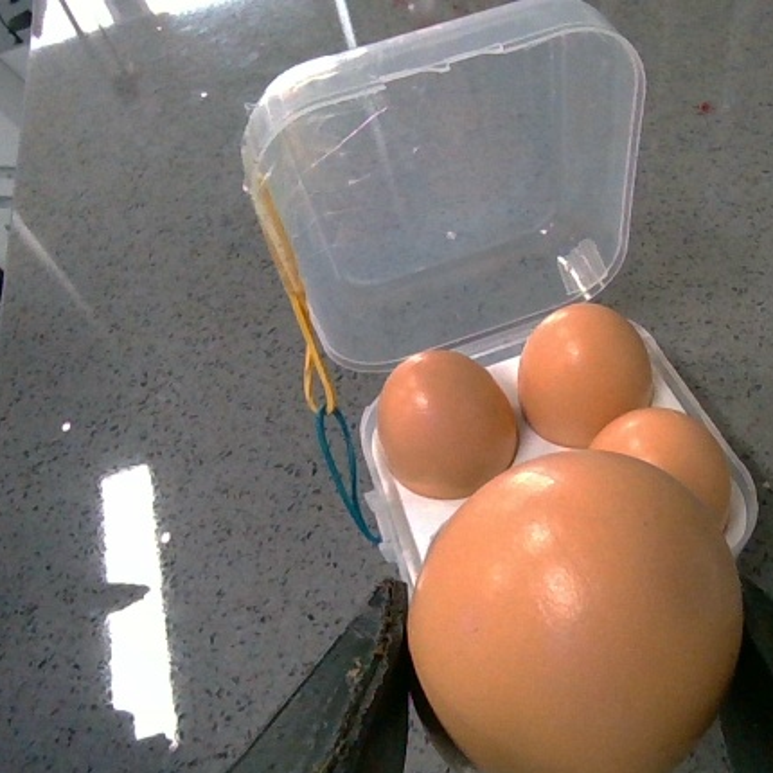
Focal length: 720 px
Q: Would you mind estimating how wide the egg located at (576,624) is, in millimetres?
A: The egg located at (576,624): about 42 millimetres.
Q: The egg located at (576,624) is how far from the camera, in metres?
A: 0.077 metres or so.
